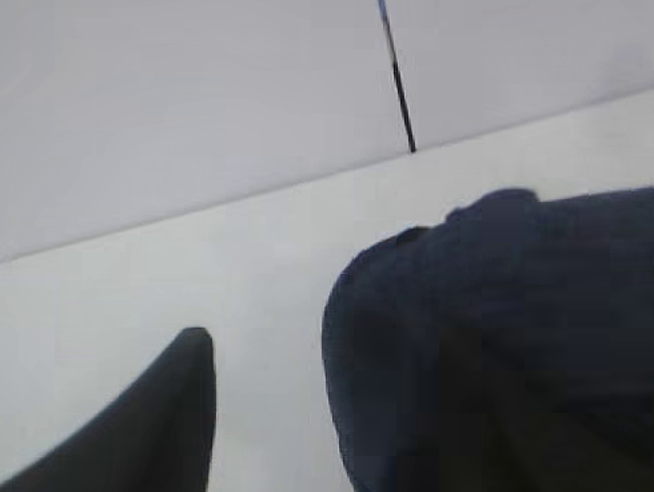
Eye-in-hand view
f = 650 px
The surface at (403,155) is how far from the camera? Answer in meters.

Around 0.413 m.

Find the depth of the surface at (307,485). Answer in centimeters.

Depth: 28.8 cm.

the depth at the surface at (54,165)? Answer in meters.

Looks like 0.401 m.

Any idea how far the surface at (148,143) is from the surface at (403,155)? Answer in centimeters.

Straight line: 15.8 cm.

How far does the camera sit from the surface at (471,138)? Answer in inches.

Somewhere near 15.8 in.

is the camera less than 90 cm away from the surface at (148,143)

Yes.

